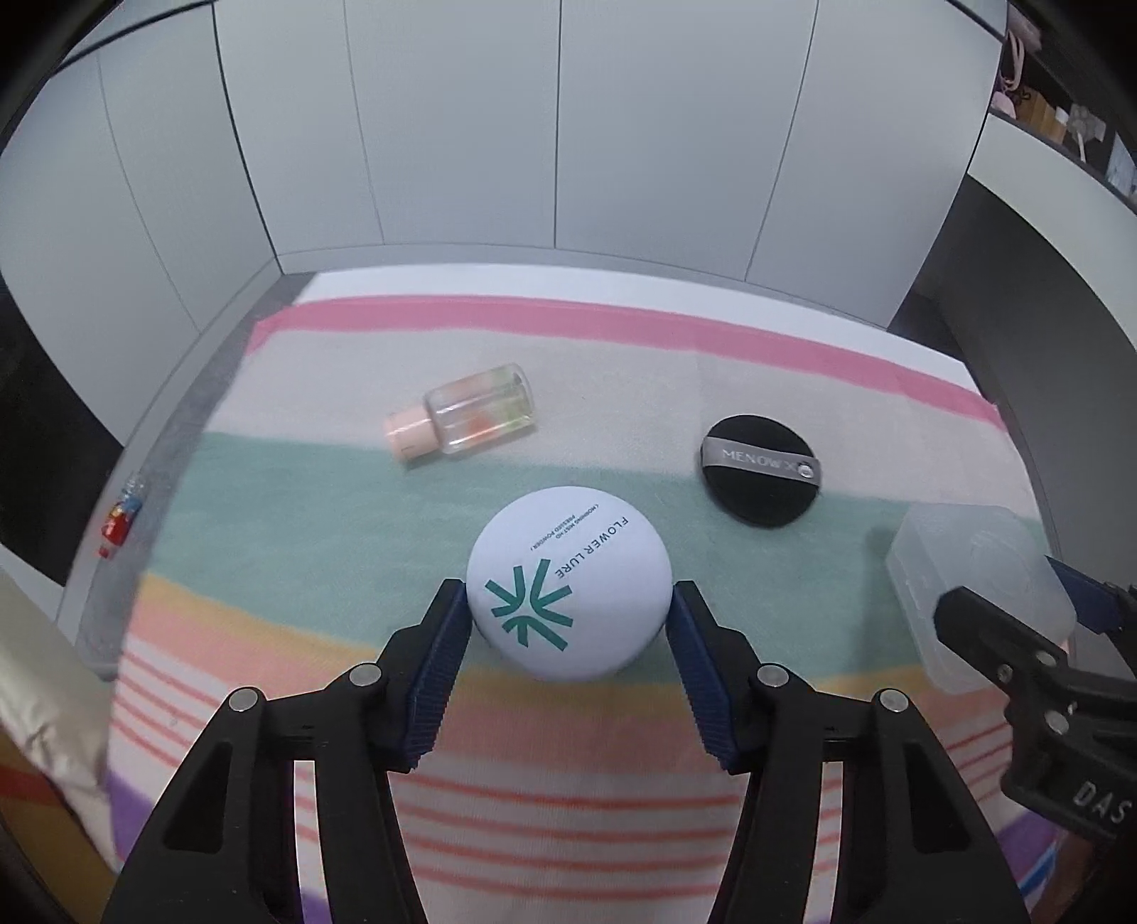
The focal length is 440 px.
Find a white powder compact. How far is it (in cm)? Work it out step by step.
Position in the image: (569, 580)
Endpoints: (488, 522), (651, 641)
Size in pixels = √((651 − 488)² + (641 − 522)²) = 202 px
Real size ≈ 5.3 cm
Depth = focal length × real size / size in pixels = 440 × 5.3 / 202 = 11.5 cm
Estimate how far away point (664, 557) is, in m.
0.112
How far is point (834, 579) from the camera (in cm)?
14.8
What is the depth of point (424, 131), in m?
0.691
